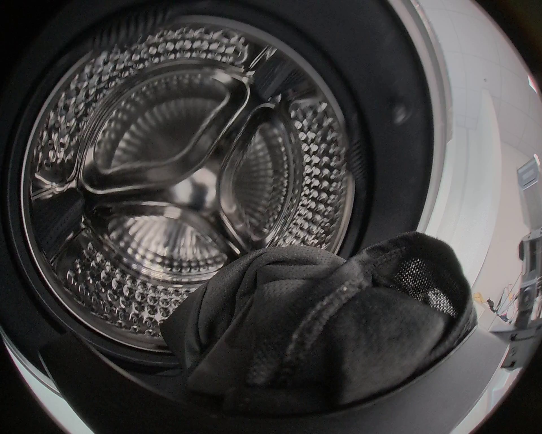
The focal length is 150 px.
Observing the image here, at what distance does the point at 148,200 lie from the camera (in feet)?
0.749

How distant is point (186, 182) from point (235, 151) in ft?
0.374

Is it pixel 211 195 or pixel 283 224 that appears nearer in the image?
pixel 211 195

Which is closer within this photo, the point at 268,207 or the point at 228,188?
the point at 228,188

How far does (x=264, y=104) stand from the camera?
0.874 ft

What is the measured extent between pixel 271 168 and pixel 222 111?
0.555 feet

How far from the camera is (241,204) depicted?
12.92 inches

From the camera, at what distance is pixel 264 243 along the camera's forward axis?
1.320ft

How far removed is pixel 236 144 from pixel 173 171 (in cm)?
13.2

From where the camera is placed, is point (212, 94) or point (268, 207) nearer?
point (212, 94)

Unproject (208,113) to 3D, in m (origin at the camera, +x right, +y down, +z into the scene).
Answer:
(-0.123, -0.205, 0.240)

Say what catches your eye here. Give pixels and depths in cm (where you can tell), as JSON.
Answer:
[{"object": "black garment", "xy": [316, 334]}, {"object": "steel drum", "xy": [169, 169], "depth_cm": 22.5}]

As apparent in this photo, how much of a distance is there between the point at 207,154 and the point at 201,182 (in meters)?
0.056

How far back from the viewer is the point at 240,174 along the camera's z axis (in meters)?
0.303

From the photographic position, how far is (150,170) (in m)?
0.211

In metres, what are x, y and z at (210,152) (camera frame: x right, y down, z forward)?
(-0.113, -0.120, 0.250)

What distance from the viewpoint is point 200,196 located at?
0.888ft

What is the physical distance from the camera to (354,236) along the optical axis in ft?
0.967
